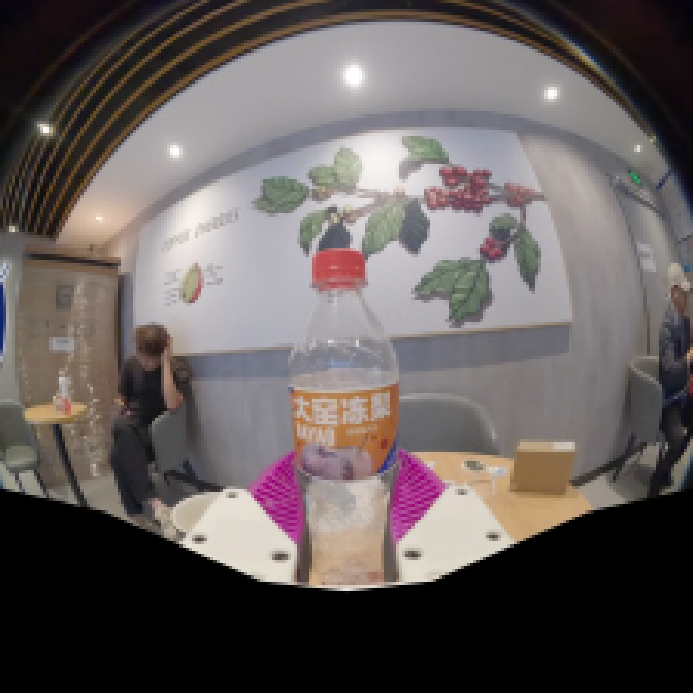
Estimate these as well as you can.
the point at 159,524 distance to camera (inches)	32.1
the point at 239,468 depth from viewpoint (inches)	60.4
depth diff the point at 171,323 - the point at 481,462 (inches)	45.4
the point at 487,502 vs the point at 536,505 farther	point at 487,502
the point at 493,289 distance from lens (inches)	44.4
